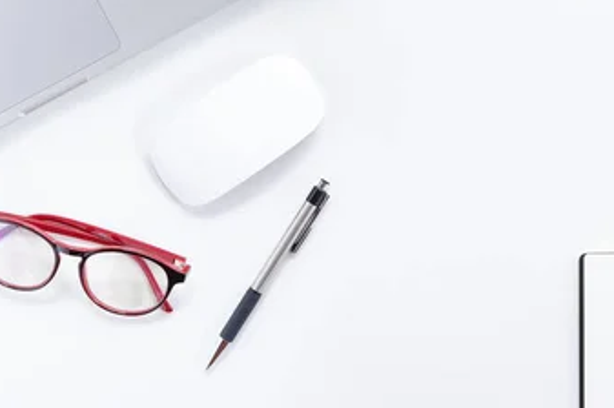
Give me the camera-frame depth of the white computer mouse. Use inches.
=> 37 inches
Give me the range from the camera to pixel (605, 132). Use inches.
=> 39 inches
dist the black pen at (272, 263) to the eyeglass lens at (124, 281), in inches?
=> 4 inches
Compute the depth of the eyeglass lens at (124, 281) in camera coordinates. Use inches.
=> 38 inches
